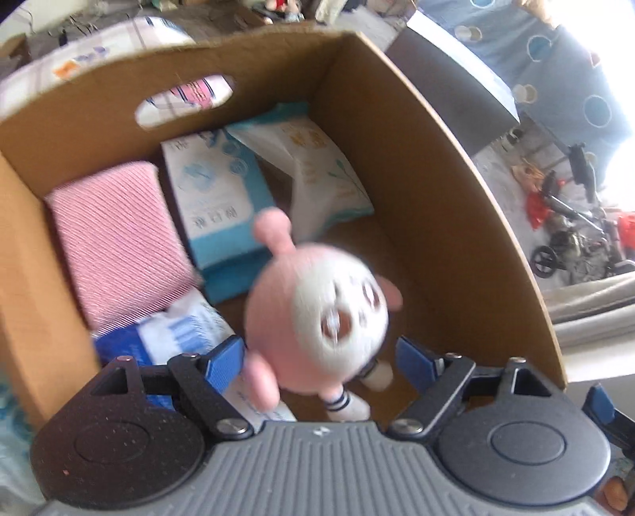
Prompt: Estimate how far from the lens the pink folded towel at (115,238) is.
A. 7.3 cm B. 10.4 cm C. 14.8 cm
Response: C. 14.8 cm

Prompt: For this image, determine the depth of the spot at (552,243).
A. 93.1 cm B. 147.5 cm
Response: B. 147.5 cm

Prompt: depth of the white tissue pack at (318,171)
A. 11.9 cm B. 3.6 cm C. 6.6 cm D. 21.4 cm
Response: D. 21.4 cm

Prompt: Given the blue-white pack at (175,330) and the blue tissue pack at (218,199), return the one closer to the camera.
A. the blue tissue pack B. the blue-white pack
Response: B. the blue-white pack

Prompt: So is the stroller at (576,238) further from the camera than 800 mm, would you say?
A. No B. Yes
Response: B. Yes

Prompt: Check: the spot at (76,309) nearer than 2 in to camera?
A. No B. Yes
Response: A. No

